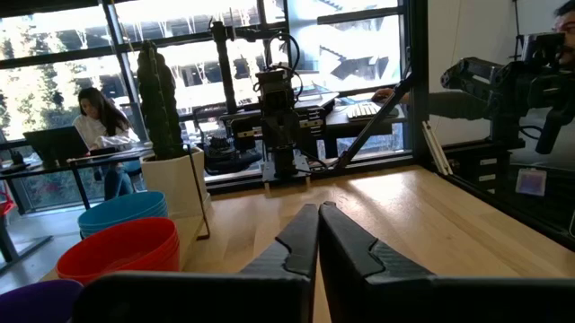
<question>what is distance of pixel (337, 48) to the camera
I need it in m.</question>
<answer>about 3.32 meters</answer>
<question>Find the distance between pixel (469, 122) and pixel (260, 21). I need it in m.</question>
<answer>about 2.95 meters</answer>
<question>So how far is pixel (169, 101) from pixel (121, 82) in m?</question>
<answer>about 3.15 meters</answer>
